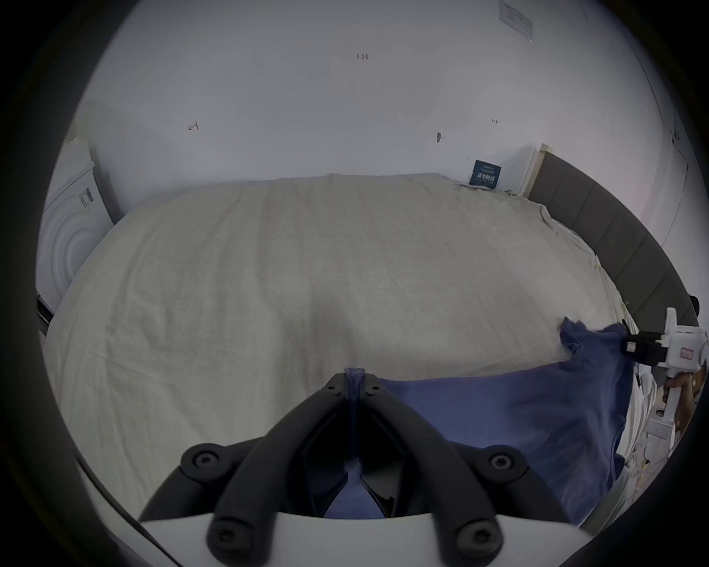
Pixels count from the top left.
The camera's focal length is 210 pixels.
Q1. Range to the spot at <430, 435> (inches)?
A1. 2.2

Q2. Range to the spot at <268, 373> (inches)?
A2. 8.9

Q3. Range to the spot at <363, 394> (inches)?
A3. 3.4

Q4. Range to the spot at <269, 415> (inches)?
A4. 7.6

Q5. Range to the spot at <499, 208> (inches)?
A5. 24.8

